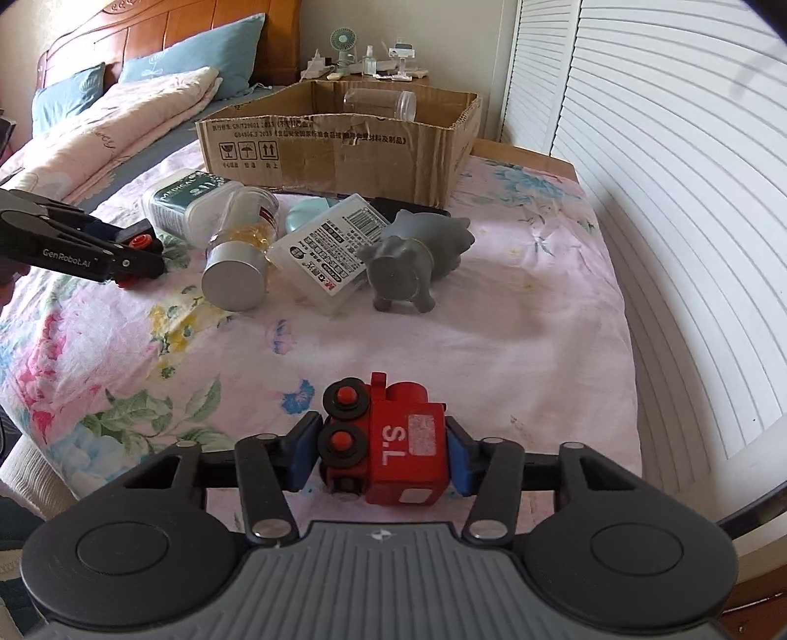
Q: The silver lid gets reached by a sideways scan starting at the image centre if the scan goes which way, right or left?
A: Left.
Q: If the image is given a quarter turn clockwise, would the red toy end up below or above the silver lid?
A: Below.
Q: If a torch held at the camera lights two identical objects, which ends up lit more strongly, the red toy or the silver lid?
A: The red toy.
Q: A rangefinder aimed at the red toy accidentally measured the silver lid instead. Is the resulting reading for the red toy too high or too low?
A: Too high.
